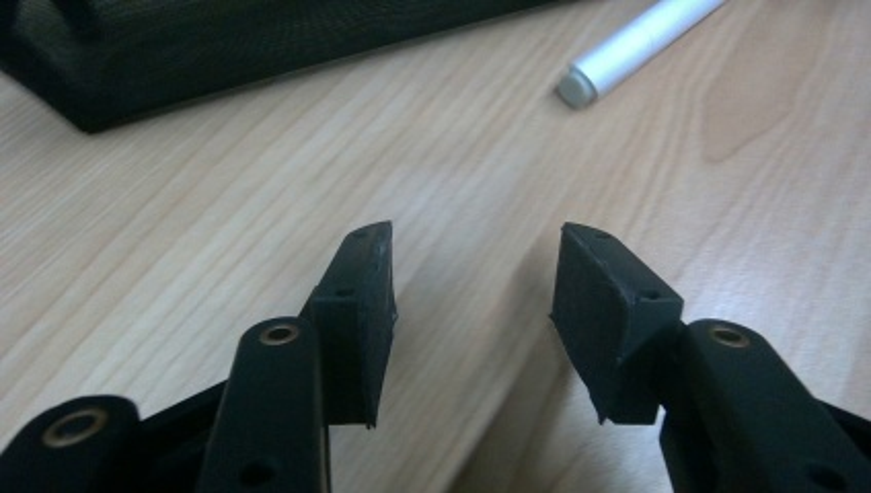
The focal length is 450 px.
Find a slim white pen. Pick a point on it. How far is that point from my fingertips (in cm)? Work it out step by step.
Where the fingertips would meet: at (473, 276), depth: about 11.4 cm
Slim white pen: at (619, 56), depth: about 13.0 cm
Ahead = object depth - fingertip depth = 13.0 - 11.4 = 1.6 cm
Right of the fingertips: about 4.4 cm
Down from the fingertips: about -6.3 cm
Distance = sqrt(ahead^2 + right^2 + down^2) = sqrt(1.6^2 + 4.4^2 + (-6.3)^2) = 7.8 cm
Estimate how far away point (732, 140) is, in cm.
12.7
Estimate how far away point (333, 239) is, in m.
0.120
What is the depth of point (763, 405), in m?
0.051
